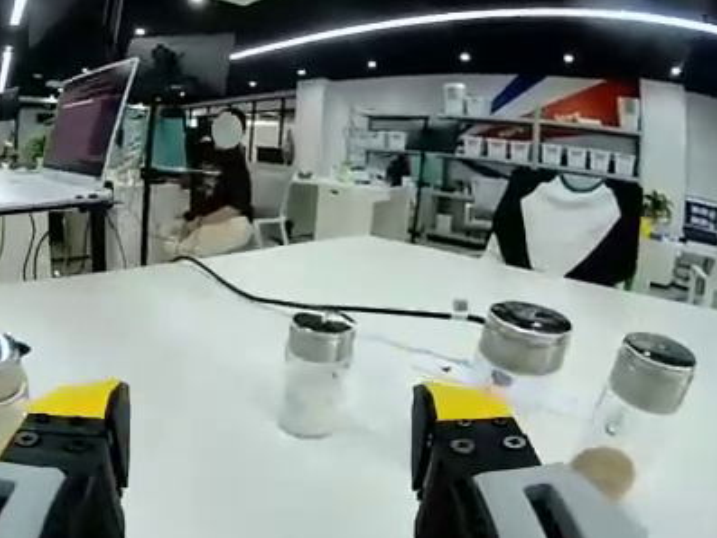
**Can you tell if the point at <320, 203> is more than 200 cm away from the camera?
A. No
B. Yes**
B.

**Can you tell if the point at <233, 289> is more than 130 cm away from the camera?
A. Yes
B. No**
B.

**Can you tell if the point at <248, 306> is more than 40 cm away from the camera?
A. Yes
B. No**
A.

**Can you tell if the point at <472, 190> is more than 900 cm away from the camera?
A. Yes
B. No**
B.

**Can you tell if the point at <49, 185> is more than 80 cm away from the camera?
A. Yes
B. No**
B.

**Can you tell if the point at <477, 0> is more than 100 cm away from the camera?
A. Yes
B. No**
A.

